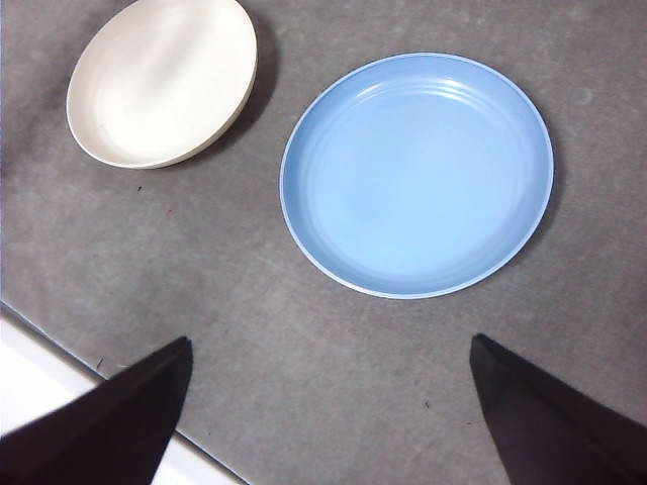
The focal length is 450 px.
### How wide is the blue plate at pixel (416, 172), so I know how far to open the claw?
approximately 20.0cm

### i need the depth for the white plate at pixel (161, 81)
approximately 44.7cm

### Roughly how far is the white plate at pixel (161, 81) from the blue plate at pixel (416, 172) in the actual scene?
approximately 26.9cm

